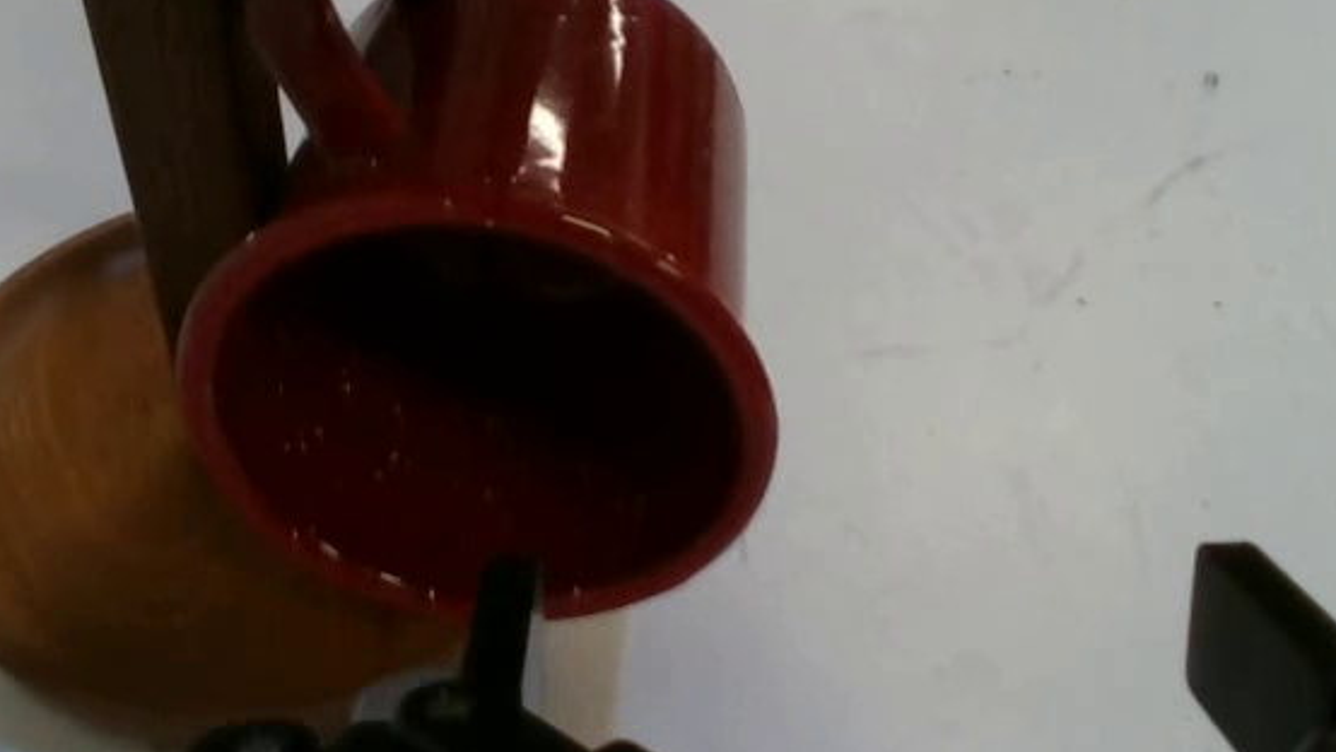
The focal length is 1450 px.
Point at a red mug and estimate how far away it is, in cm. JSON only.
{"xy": [478, 353], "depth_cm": 31.1}
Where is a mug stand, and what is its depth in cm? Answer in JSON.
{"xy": [80, 550], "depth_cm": 30.5}
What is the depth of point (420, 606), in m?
0.27
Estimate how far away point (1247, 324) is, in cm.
38.8
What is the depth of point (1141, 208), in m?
0.42
